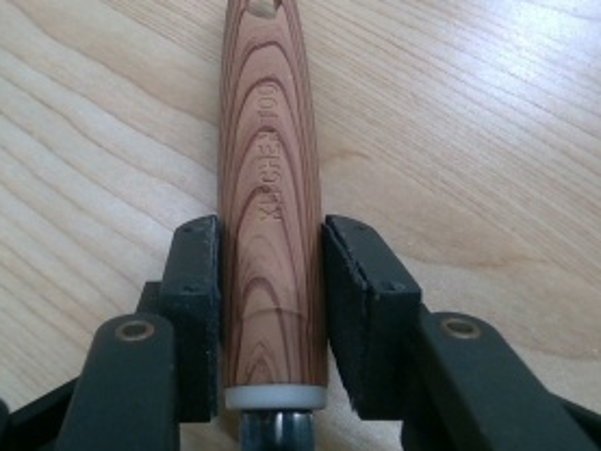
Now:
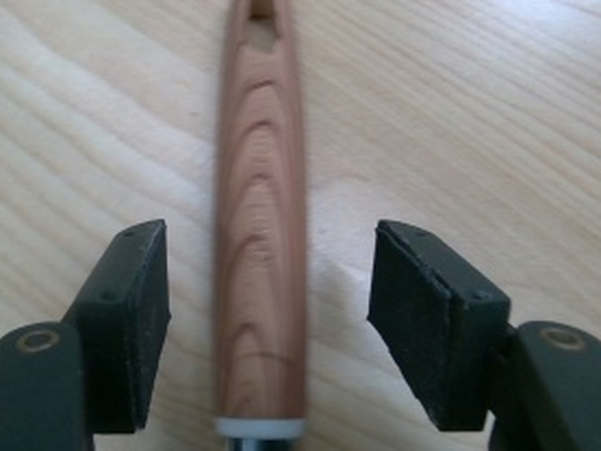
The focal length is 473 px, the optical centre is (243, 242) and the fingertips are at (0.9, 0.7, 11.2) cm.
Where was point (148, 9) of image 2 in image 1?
[150, 6]
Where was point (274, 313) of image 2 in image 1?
[287, 265]
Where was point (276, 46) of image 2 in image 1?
[278, 11]
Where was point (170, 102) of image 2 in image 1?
[169, 86]
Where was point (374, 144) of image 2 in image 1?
[374, 124]
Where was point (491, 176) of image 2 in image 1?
[494, 156]
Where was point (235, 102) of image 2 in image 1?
[237, 64]
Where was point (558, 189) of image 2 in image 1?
[563, 168]
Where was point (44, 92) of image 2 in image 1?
[43, 75]
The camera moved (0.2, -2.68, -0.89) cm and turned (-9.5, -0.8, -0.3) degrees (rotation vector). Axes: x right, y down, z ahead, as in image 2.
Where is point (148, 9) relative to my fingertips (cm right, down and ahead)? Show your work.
Same point in image 1: (150, 6)
Lens distortion: small
Without the rotation = (150, 6) rotated by (9.5, 0.8, 0.3) degrees = (149, -102)
Parallax in y = -102 − 9 = -111 px
Pixels from centre = -102 − 242 = -344 px
Depth = (focal length × move down − pixels from centre × move ahead) / parallax = (473 × (-2.68) − (-344) × (-0.89)) / (-111) = (-1267.64 − 306.16) / (-111) = -1573.8 / (-111) = 14.2 cm
Right of the camera = (x − centre x) × depth / focal length = (148 − 243) × 14.2 / 473 = -2.9 cm
Down from the camera = (y − centre y) × depth / focal length = (9 − 242) × 14.2 / 473 = -7.0 cm
Offset = (right, down, depth) − fingertips = (-2.9, -7.0, 14.2) − (0.9, 0.7, 11.2) = (-3.8, -7.7, 3.0) cm
Between the fingers? no
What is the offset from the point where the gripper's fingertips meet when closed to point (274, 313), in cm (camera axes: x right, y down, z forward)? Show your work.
Same point in image 1: (287, 265)
Lens distortion: small
Without the rotation = (287, 265) rotated by (9.5, 0.8, 0.3) degrees = (294, 187)
Parallax in y = 187 − 313 = -126 px
Pixels from centre = 187 − 242 = -55 px
Depth = (focal length × move down − pixels from centre × move ahead) / parallax = (473 × (-2.68) − (-55) × (-0.89)) / (-126) = (-1267.64 − 48.95) / (-126) = -1316.59 / (-126) = 10.4 cm
Right of the camera = (x − centre x) × depth / focal length = (274 − 243) × 10.4 / 473 = 0.7 cm
Down from the camera = (y − centre y) × depth / focal length = (313 − 242) × 10.4 / 473 = 1.6 cm
Offset = (right, down, depth) − fingertips = (0.7, 1.6, 10.4) − (0.9, 0.7, 11.2) = (-0.2, 0.9, -0.8) cm
Between the fingers? yes
